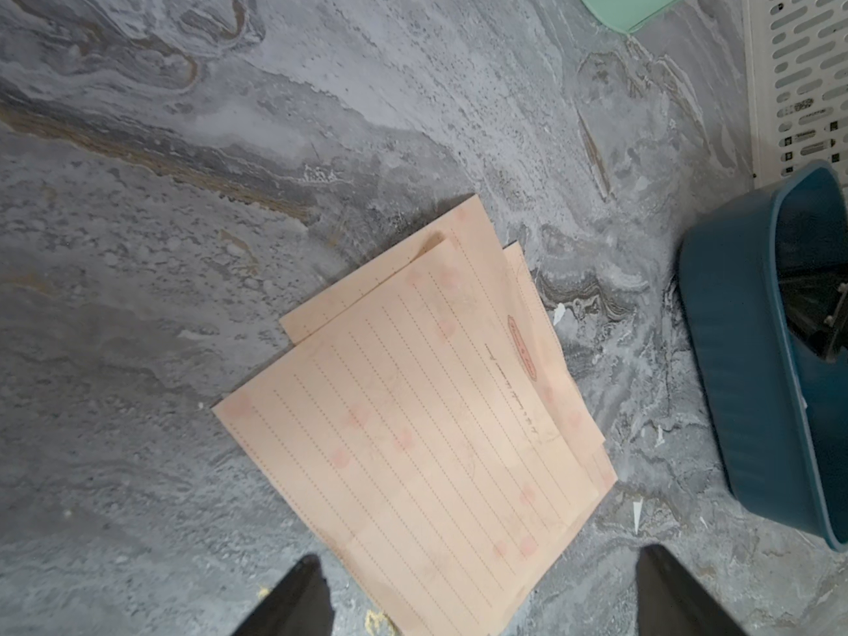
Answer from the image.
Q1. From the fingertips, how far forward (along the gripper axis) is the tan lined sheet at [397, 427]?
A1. approximately 0.076 metres

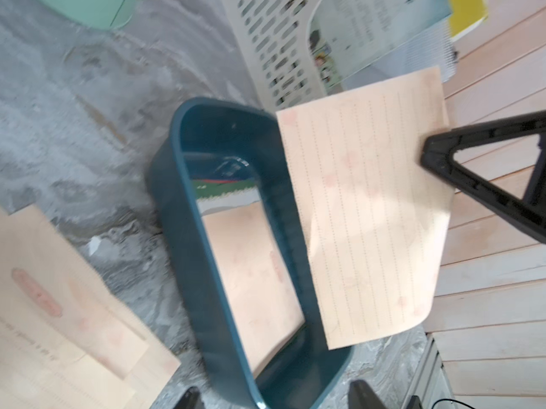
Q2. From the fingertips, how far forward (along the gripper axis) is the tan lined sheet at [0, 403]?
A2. approximately 0.029 metres

